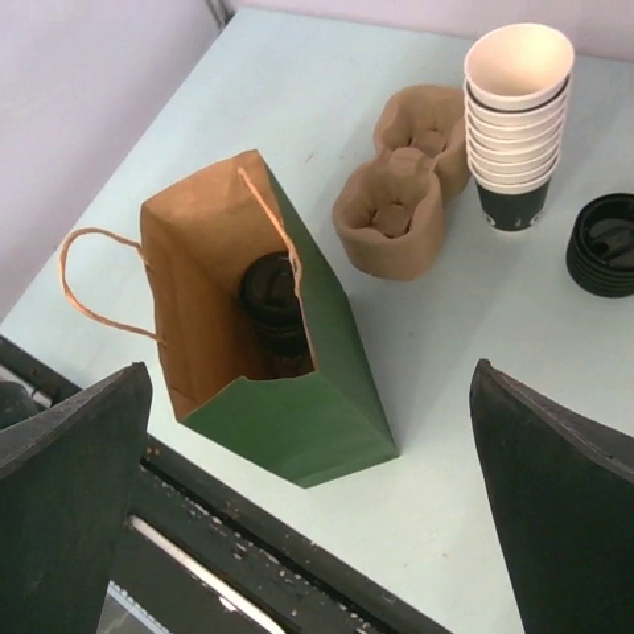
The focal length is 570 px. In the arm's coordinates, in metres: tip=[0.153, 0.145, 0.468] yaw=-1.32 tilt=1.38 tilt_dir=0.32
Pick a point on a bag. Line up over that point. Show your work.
Bag: pixel (303, 423)
Going straight down, the gripper lands at: (460, 547)
Error right in the image ≈ -0.095 m
Error up in the image ≈ 0.076 m
Image right, in the arm's axes = (cos(yaw), sin(yaw)) = (cos(-1.32), sin(-1.32)) = (0.248, -0.969)
Image up, in the arm's axes = (-sin(yaw), cos(yaw)) = (0.969, 0.248)
Move = error right * image right + error up * image up = -0.095 * (0.248, -0.969) + 0.076 * (0.969, 0.248) = (0.050, 0.111) m
Target = tip + move = (0.153, 0.145) + (0.050, 0.111) = (0.203, 0.256) m
Length of the move = sqrt(0.050^2 + 0.111^2) = 0.122 m
Lined up already (within 0.02 m)? 0.122 >= 0.02, so no
